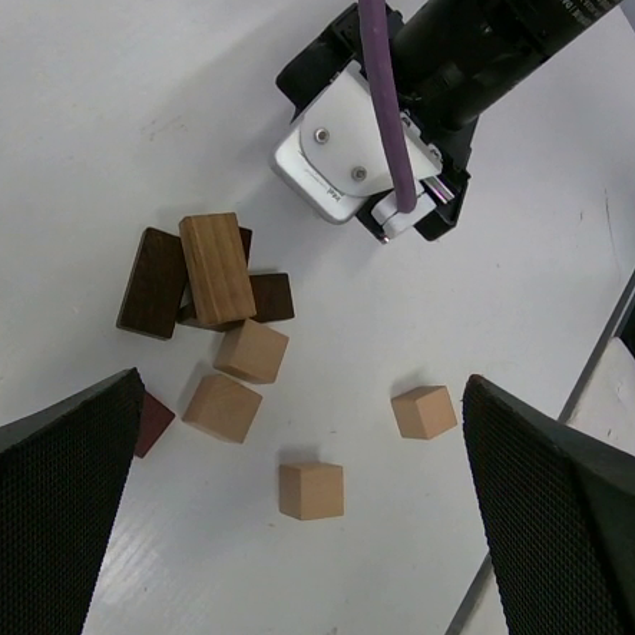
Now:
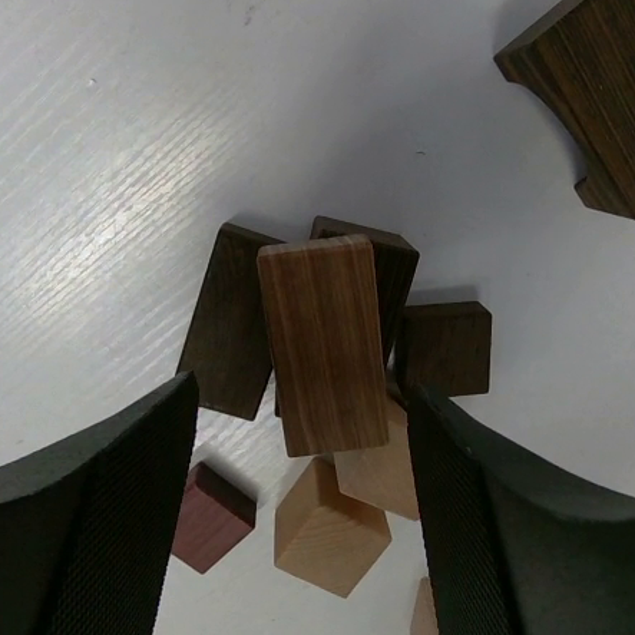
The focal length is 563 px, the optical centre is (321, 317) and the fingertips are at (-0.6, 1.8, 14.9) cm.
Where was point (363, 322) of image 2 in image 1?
[236, 249]
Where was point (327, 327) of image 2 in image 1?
[220, 250]
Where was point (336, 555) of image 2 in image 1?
[233, 410]
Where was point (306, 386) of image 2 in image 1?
[212, 280]
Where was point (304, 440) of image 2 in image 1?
[214, 311]
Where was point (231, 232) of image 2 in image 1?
[153, 229]
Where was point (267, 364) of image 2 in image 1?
[178, 298]
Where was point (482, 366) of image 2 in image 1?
[288, 301]
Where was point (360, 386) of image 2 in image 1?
[239, 281]
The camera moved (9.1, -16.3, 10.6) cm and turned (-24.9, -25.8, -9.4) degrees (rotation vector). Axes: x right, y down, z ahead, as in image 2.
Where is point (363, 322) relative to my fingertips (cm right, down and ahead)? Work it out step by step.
Same point in image 1: (236, 249)
Lens distortion: small
Corrected for the turn = (236, 249) rotated by (24.9, 25.8, 9.4) degrees = (546, -38)
Shift in y = -38 − 322 = -360 px
Pixels from centre = -38 − 317 = -355 px
Depth = (focal length × move down − pixels from centre × move ahead) ÷ shift = (563 × (-16.3) − (-355) × 10.6) ÷ (-360) = (-9176.9 − (-3763)) ÷ (-360) = -5413.9 ÷ (-360) = 15.0 cm
Right of the camera = (x − centre x) × depth ÷ focal length = (363 − 321) × 15.0 ÷ 563 = 1.1 cm
Down from the camera = (y − centre y) × depth ÷ focal length = (322 − 317) × 15.0 ÷ 563 = 0.1 cm
Offset = (right, down, depth) − fingertips = (1.1, 0.1, 15.0) − (-0.6, 1.8, 14.9) = (1.7, -1.7, 0.1) cm
Between the fingers? maybe
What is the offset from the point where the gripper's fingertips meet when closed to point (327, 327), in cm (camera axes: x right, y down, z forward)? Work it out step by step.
Same point in image 1: (220, 250)
Lens distortion: small
Corrected for the turn = (220, 250) rotated by (24.9, 25.8, 9.4) degrees = (526, -37)
Shift in y = -37 − 327 = -364 px
Pixels from centre = -37 − 317 = -354 px
Depth = (focal length × move down − pixels from centre × move ahead) ÷ shift = (563 × (-16.3) − (-354) × 10.6) ÷ (-364) = (-9176.9 − (-3752.4)) ÷ (-364) = -5424.5 ÷ (-364) = 14.9 cm
Right of the camera = (x − centre x) × depth ÷ focal length = (327 − 321) × 14.9 ÷ 563 = 0.2 cm
Down from the camera = (y − centre y) × depth ÷ focal length = (327 − 317) × 14.9 ÷ 563 = 0.3 cm
Offset = (right, down, depth) − fingertips = (0.2, 0.3, 14.9) − (-0.6, 1.8, 14.9) = (0.8, -1.5, 0.0) cm
Between the fingers? maybe
